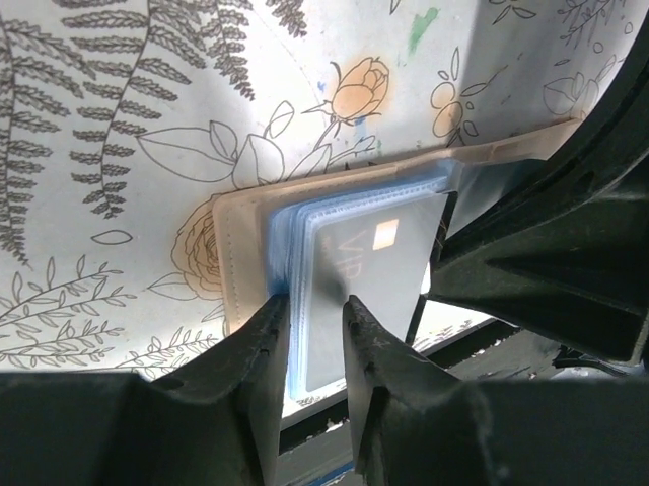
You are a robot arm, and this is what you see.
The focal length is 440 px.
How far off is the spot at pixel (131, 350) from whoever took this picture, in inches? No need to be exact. 5 inches
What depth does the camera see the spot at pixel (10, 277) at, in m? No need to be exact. 0.10 metres
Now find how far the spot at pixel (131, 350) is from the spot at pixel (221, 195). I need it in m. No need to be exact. 0.06 metres
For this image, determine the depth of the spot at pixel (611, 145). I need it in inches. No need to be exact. 5 inches
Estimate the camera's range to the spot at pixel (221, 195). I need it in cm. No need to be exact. 12 centimetres
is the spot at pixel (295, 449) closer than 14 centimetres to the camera no
